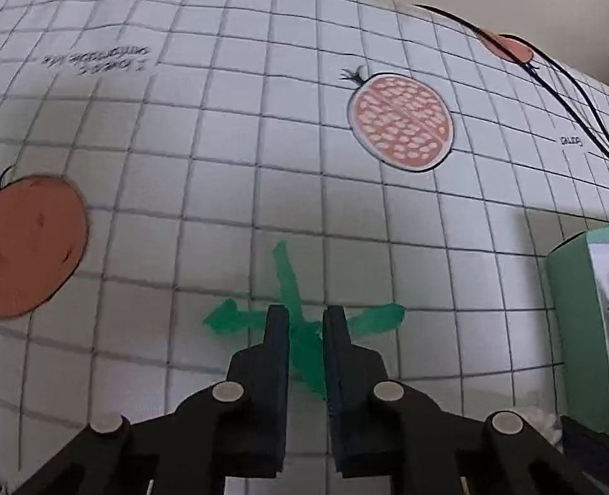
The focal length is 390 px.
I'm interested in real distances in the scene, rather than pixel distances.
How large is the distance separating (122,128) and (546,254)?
22.4 cm

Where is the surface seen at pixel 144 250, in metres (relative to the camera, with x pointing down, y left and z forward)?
(0.002, 0.062, 0.142)

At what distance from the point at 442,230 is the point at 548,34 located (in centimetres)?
26.7

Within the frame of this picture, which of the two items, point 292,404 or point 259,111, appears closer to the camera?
point 292,404

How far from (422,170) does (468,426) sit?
13.7 centimetres

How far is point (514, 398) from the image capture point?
14.9 centimetres

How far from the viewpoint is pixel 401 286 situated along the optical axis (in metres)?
0.158

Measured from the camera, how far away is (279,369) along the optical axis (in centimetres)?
8.9

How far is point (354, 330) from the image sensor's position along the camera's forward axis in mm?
146

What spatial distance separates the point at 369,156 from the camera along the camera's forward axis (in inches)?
7.07

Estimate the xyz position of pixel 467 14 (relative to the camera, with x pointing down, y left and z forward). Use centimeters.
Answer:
(-19.7, -14.2, 27.0)

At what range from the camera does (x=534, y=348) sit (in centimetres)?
16.0

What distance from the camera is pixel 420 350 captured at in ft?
0.490

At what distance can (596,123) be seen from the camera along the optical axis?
0.249 metres

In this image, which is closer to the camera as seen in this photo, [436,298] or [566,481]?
[566,481]

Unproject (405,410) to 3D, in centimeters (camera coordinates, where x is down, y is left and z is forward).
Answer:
(3.4, -2.0, 7.3)

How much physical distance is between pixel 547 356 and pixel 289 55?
208 millimetres

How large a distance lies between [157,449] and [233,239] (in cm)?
9.6

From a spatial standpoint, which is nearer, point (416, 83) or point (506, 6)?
point (416, 83)

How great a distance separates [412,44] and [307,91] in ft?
0.312

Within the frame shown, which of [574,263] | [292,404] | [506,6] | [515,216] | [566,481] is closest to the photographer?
[566,481]

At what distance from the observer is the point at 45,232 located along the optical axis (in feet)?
0.441

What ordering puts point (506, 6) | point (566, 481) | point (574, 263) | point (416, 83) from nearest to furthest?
point (566, 481) → point (574, 263) → point (416, 83) → point (506, 6)
